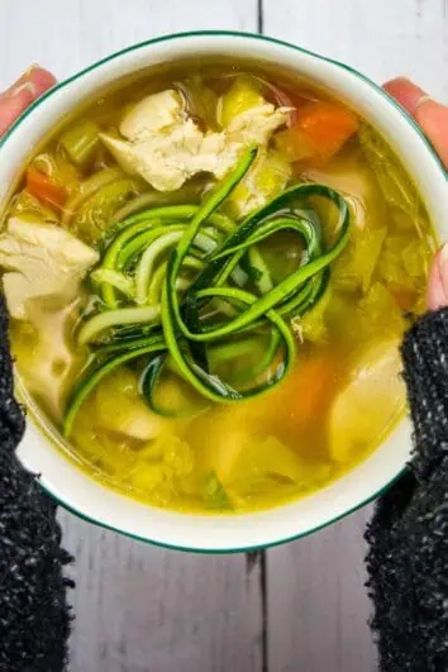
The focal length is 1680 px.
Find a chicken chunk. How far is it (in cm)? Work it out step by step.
Location: (184, 141)
Edges: (109, 148), (285, 122)
Size in the image = √((285 − 109)² + (148 − 122)²) = 178 px
Real size ≈ 5.7 cm
Distance from the camera = focal length × real size / size in the image = 1680 × 5.7 / 178 = 53.8 cm
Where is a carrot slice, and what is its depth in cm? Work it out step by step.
Location: (318, 130)
Edges: (280, 148), (353, 114)
Size in the image = √((353 − 280)² + (148 − 114)²) = 81 px
Real size ≈ 2.6 cm
Distance from the camera = focal length × real size / size in the image = 1680 × 2.6 / 81 = 53.9 cm
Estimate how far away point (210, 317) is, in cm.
55.5
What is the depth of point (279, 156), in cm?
55.0
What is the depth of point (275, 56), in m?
0.519
